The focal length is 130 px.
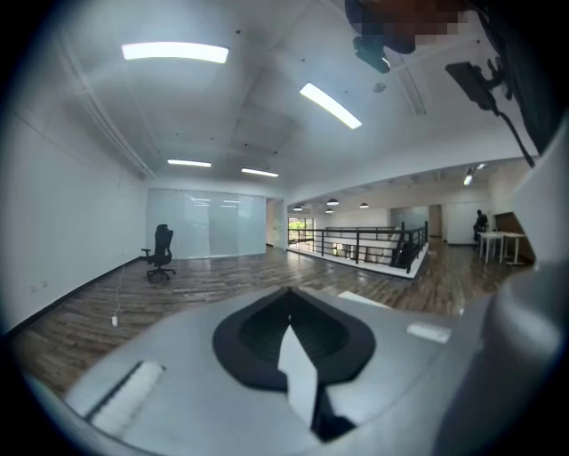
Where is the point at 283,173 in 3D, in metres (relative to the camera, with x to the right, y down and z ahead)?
(-0.075, -2.041, 5.208)

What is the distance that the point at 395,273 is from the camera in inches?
85.49

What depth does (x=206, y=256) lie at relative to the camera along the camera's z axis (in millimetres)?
3788

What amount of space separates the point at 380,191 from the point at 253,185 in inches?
177.18

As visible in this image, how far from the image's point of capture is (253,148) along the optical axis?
12.108ft

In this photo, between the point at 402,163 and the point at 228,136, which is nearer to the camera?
the point at 402,163

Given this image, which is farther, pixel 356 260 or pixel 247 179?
pixel 247 179

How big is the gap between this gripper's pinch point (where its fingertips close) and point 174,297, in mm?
2360

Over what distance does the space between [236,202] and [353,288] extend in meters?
4.084

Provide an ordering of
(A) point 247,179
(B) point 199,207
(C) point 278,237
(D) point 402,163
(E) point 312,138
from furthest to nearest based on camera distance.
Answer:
1. (C) point 278,237
2. (A) point 247,179
3. (B) point 199,207
4. (E) point 312,138
5. (D) point 402,163

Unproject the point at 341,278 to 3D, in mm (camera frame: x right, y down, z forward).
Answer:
(1122, 1075, 2434)

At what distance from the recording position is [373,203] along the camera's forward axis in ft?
13.519

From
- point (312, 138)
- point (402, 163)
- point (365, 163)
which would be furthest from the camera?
point (312, 138)

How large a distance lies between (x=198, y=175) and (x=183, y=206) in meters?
1.104

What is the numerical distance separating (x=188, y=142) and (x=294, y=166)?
11.641 ft

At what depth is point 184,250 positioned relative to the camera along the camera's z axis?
346.2 centimetres

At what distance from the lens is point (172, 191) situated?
10.951 feet

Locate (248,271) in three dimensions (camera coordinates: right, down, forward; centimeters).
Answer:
(-83.7, 108.3, 292.6)

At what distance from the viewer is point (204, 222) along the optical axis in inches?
150.74

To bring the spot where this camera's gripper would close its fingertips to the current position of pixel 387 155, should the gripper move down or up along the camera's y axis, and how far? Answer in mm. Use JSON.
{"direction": "up", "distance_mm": 1508}

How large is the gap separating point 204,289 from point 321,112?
4.046 m

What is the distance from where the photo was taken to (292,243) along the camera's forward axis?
506.6 cm

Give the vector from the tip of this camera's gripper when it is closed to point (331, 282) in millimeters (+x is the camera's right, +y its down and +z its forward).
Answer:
(832, 1018, 2152)

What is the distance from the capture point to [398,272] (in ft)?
7.030

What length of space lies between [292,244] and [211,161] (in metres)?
4.183

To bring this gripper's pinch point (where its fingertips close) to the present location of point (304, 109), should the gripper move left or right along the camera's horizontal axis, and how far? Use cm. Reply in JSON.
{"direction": "right", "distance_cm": 39.4}

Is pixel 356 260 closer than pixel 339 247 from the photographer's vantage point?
Yes
